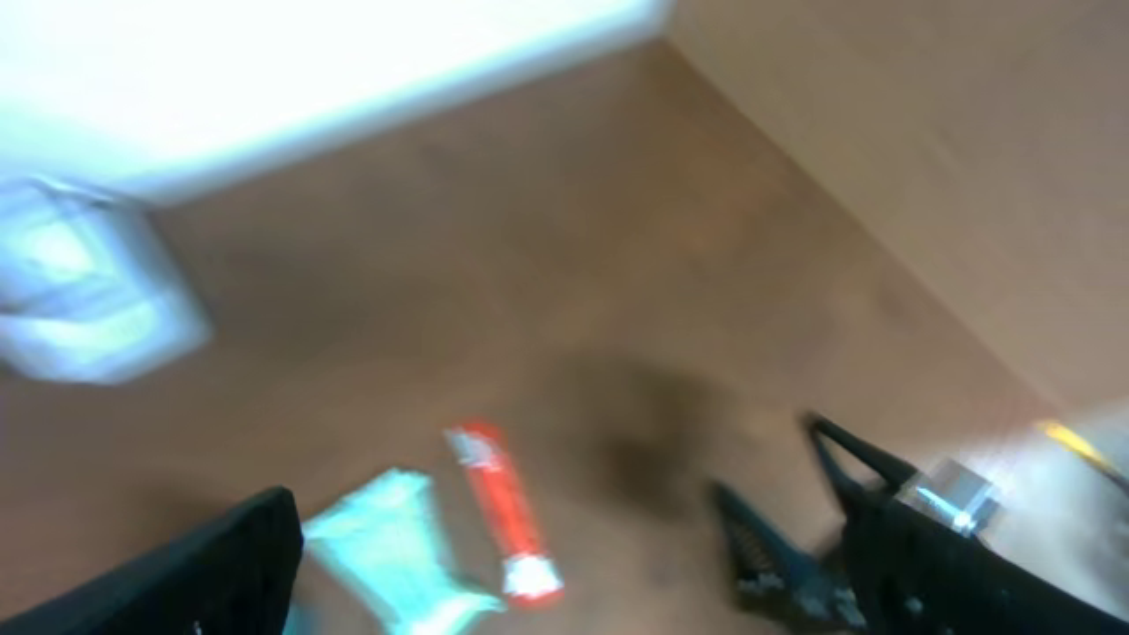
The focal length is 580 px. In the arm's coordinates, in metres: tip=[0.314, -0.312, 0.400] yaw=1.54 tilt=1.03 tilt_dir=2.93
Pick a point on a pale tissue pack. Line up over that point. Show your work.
Pale tissue pack: at (374, 537)
Spot straight below the gripper: (412, 631)
Gap right in the image ≈ -0.038 m
Gap up in the image ≈ 0.062 m
Image right, in the arm's axes = (cos(yaw), sin(yaw)) = (cos(1.54), sin(1.54)) = (0.031, 1.000)
Image up, in the arm's axes = (-sin(yaw), cos(yaw)) = (-1.000, 0.031)
Move = gap right × image right + gap up × image up = -0.038 × (0.031, 1.000) + 0.062 × (-1.000, 0.031) = (-0.063, -0.036) m
New position = tip + move = (0.314, -0.312) + (-0.063, -0.036) = (0.251, -0.348) m
Distance to move = √((-0.063)² + (-0.036)²) = 0.073 m
Lined up before the move (within 0.02 m)? 0.073 ≥ 0.02, so no
